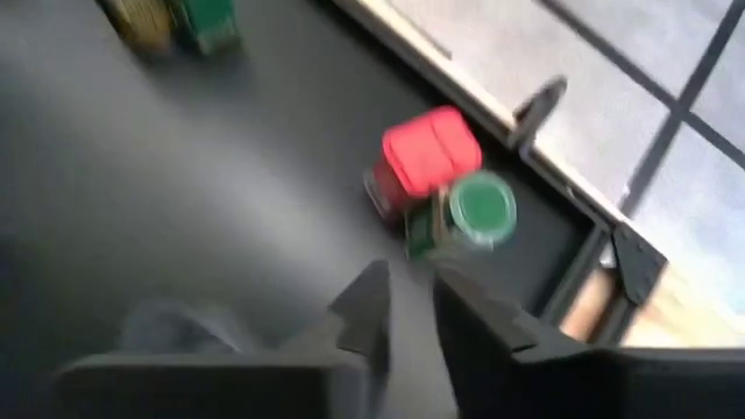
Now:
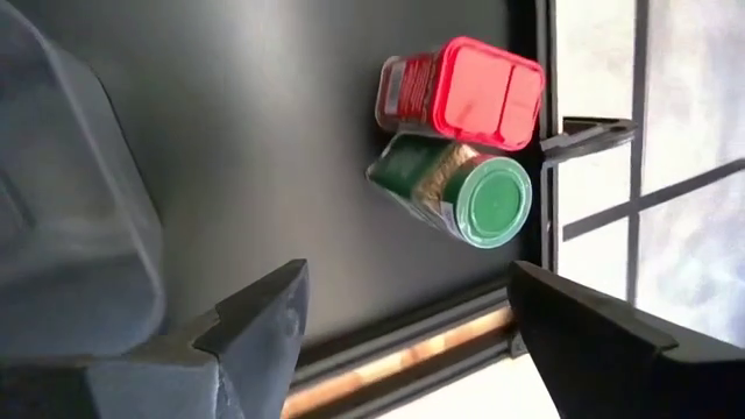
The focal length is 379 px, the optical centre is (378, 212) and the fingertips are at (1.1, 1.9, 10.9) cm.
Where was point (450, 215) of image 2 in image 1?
[462, 234]
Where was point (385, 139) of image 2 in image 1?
[401, 225]
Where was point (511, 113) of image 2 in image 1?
[453, 146]
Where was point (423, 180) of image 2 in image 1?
[434, 228]
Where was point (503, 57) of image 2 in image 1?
[419, 123]
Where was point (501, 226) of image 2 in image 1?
[500, 216]
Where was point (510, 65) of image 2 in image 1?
[427, 123]
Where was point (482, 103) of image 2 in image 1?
[428, 156]
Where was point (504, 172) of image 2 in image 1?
[472, 184]
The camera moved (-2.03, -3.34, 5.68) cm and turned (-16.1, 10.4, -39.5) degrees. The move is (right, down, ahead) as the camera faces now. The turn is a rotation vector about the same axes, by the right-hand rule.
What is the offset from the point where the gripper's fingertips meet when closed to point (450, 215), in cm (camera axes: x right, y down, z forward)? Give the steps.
In image 1: (462, 234)
Lens distortion: small
Corrected for the turn = (462, 234) rotated by (16.1, -10.4, 39.5) degrees = (400, 160)
Disparity in y = 160 − 215 = -55 px
Pixels from centre = 160 − 212 = -52 px
Depth = (focal length × move down − pixels from centre × move ahead) / disparity = (379 × (-3.34) − (-52) × 5.68) / (-55) = (-1265.86 − (-295.36)) / (-55) = -970.5 / (-55) = 17.6 cm
Right of the camera = (x − centre x) × depth / focal length = (450 − 378) × 17.6 / 379 = 3.3 cm
Down from the camera = (y − centre y) × depth / focal length = (215 − 212) × 17.6 / 379 = 0.1 cm
Offset = (right, down, depth) − fingertips = (3.3, 0.1, 17.6) − (1.1, 1.9, 10.9) = (2.2, -1.8, 6.7) cm
Is that point where the fingertips would close? no
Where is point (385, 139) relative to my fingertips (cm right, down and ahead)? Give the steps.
In image 1: (401, 225)
Lens distortion: small
Corrected for the turn = (401, 225) rotated by (16.1, -10.4, 39.5) degrees = (359, 113)
Disparity in x = 359 − 385 = -26 px
Pixels from centre = 359 − 378 = -19 px
Depth = (focal length × move right − pixels from centre × move ahead) / disparity = (379 × (-2.03) − (-19) × 5.68) / (-26) = (-769.37 − (-107.92)) / (-26) = -661.45 / (-26) = 25.4 cm
Right of the camera = (x − centre x) × depth / focal length = (385 − 378) × 25.4 / 379 = 0.5 cm
Down from the camera = (y − centre y) × depth / focal length = (139 − 212) × 25.4 / 379 = -4.9 cm
Offset = (right, down, depth) − fingertips = (0.5, -4.9, 25.4) − (1.1, 1.9, 10.9) = (-0.6, -6.8, 14.5) cm
Is that point where the fingertips would close? no
